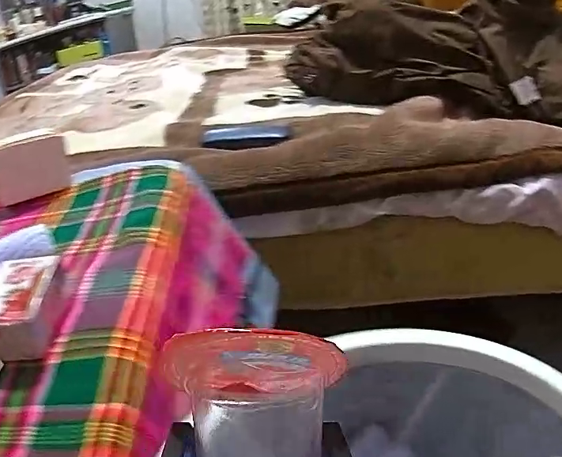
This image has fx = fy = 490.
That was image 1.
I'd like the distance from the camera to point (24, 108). approximately 48.1 in
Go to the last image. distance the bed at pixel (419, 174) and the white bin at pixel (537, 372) approximately 17.2 in
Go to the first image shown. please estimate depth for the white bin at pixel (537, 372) approximately 8.8 in
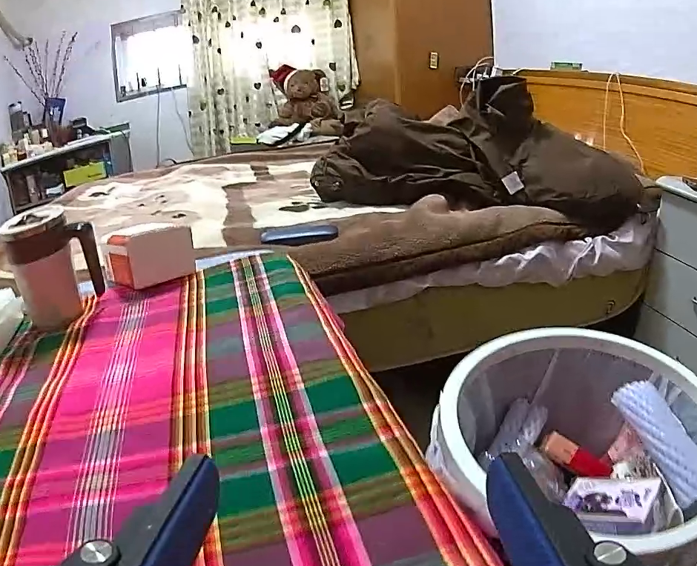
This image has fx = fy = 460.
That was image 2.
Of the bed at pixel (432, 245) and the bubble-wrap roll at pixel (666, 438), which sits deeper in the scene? the bed
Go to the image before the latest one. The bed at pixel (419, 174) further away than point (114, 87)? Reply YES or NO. NO
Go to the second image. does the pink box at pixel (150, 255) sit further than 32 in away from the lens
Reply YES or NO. NO
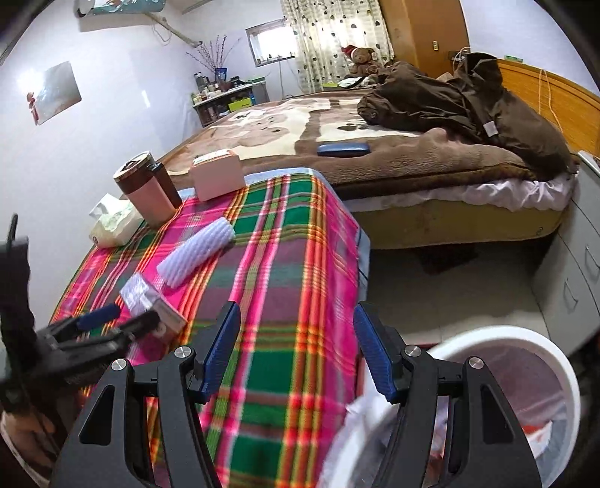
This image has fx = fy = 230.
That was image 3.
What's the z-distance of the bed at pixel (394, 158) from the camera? approximately 17.9 in
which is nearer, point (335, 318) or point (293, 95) point (335, 318)
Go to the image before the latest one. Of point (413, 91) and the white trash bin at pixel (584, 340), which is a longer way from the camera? point (413, 91)
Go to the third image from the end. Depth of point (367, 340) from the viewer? approximately 10.2 in
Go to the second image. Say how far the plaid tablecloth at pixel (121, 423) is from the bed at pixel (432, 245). approximately 23.3 in
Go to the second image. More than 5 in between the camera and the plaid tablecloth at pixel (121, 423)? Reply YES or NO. YES
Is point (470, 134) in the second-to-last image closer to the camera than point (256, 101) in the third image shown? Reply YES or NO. YES
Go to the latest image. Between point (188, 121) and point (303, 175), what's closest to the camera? point (303, 175)
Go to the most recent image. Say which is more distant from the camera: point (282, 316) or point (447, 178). point (447, 178)
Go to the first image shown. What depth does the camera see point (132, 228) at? approximately 15.8 in
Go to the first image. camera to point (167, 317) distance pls approximately 13.1 in
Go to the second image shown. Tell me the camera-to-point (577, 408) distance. approximately 15.0 in
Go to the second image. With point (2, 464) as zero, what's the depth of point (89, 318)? approximately 8.3 in
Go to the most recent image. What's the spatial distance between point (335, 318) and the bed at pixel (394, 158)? approximately 15.5 in
